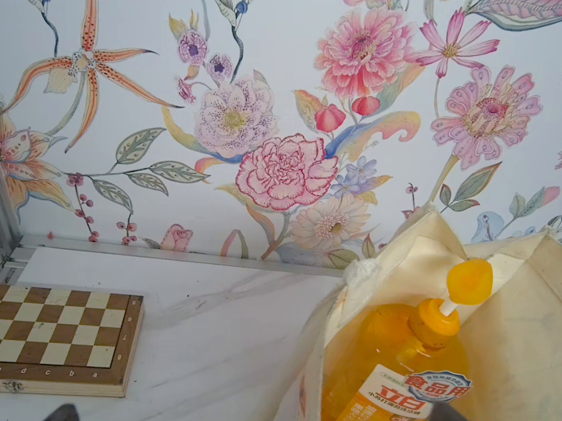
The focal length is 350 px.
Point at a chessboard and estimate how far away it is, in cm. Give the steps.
Position in the image: (2, 339)
Opposite edges: (13, 392), (18, 286)
Span in the image = sqrt((18 - 13)**2 + (392 - 286)**2) = 106 px
Physical span ~ 12.9 cm
Distance = focal length * physical span / span in the image = 350 * 12.9 / 106 = 42.6 cm
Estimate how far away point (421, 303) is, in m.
0.299
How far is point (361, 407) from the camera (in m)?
0.349
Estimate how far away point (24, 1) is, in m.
0.394
